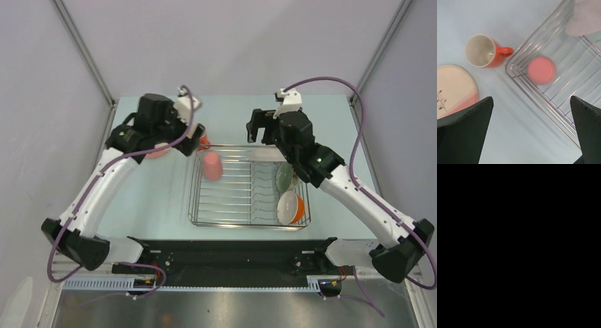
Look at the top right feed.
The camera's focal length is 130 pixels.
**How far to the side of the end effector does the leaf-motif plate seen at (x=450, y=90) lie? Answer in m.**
left by 0.278

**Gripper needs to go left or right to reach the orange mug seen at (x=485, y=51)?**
left

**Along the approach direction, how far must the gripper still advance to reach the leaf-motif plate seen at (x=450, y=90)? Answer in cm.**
18.7

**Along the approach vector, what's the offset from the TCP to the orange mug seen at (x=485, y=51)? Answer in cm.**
24.8

